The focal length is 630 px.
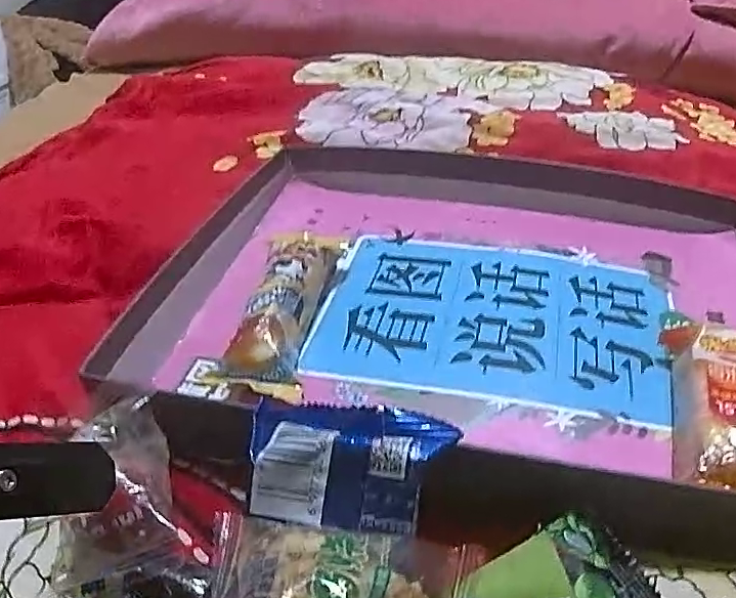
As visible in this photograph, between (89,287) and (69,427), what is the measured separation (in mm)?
137

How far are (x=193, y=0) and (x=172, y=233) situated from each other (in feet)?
1.885

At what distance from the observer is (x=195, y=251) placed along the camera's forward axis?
1.009ft

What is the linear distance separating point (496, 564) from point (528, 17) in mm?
661

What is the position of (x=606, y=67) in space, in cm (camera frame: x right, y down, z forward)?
(26.5, -27.0, 63.8)

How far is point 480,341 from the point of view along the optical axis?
270 mm

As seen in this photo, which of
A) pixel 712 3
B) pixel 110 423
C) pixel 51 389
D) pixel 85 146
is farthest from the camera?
pixel 712 3

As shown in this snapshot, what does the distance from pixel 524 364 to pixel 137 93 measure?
19.76 inches

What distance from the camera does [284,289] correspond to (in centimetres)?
26.8

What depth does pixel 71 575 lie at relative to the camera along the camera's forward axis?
179 mm

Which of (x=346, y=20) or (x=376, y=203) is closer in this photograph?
(x=376, y=203)

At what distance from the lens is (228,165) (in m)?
0.450

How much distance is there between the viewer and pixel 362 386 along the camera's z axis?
25.4 cm

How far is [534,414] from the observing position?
0.235 meters

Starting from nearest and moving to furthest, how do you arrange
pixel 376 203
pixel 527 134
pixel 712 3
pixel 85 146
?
pixel 376 203 < pixel 527 134 < pixel 85 146 < pixel 712 3

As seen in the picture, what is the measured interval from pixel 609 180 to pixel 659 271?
0.068 meters

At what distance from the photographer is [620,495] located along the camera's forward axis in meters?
0.176

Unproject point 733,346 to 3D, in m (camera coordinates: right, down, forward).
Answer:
(0.147, 0.011, 0.223)

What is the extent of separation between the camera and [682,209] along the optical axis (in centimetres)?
34.4

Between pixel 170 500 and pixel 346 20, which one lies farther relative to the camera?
pixel 346 20

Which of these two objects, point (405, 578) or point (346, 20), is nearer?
point (405, 578)

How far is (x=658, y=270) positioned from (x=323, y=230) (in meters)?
0.187

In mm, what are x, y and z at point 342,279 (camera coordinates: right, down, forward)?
(-13, -10, 320)
